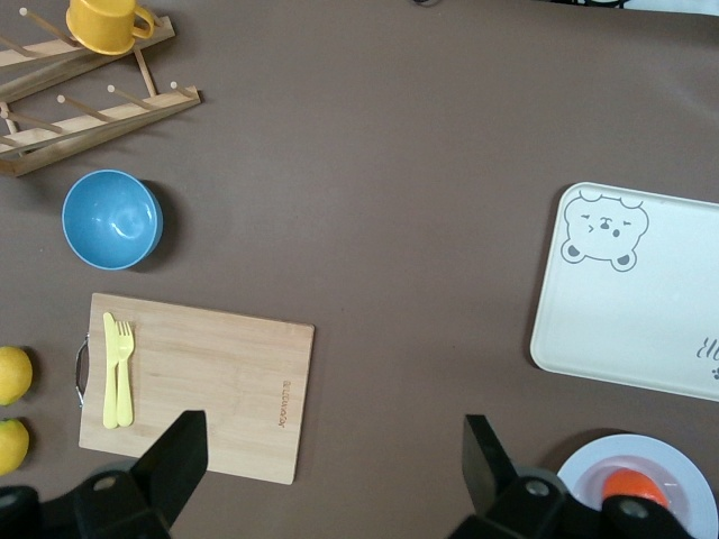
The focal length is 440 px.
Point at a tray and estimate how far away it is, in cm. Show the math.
Pixel: (627, 311)
Endpoints: (622, 383), (655, 195)
Apparent span = sqrt((655 - 622)^2 + (383 - 195)^2) = 191 px
True span ≈ 26.5 cm
Depth = focal length * true span / apparent span = 440 * 26.5 / 191 = 61.0 cm
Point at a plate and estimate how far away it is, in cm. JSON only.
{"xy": [585, 472], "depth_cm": 60.5}
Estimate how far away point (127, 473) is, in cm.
11.3
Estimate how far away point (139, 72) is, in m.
0.623
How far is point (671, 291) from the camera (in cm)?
59.7
